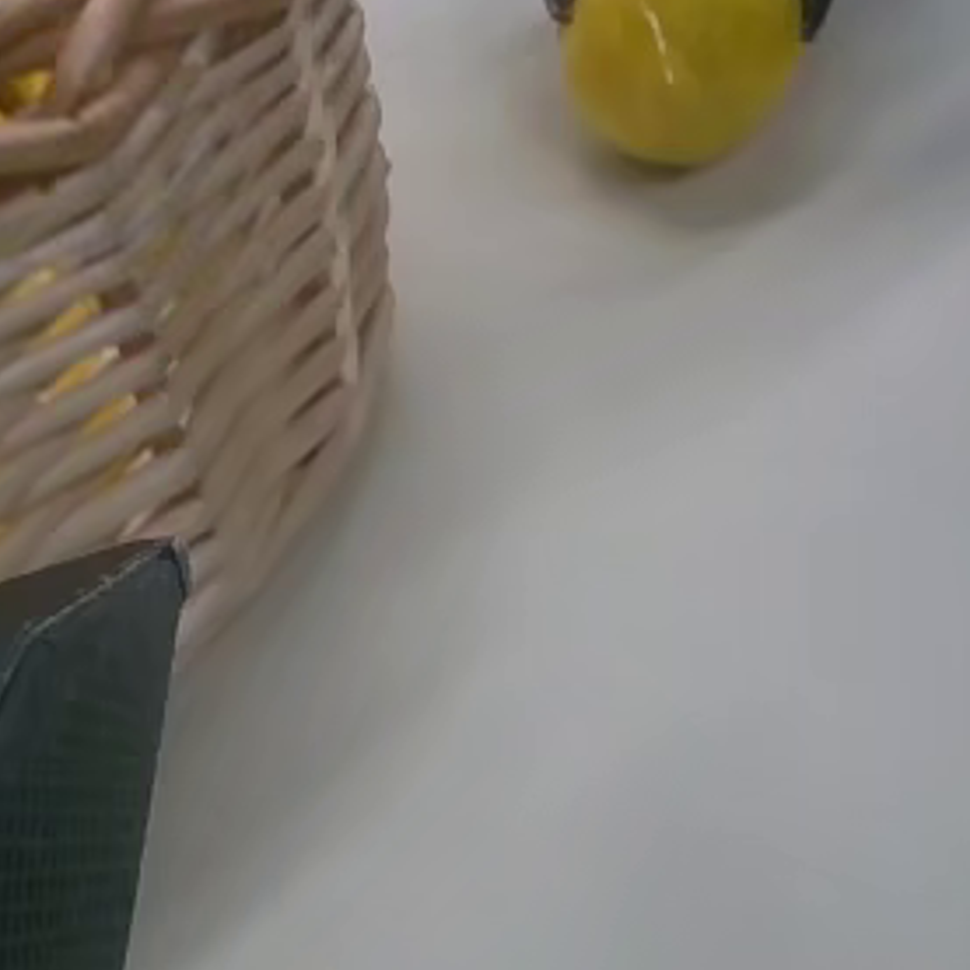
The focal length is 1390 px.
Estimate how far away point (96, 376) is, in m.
0.159
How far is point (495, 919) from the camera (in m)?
0.176
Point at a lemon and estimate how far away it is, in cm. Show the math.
Pixel: (681, 40)
Edge pixels: (576, 10), (800, 10)
Apparent size = 800 - 576 = 224 px
Actual size ≈ 4.6 cm
Distance from the camera = focal length · actual size / apparent size = 1390 · 4.6 / 224 = 28.5 cm
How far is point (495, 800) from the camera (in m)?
0.188
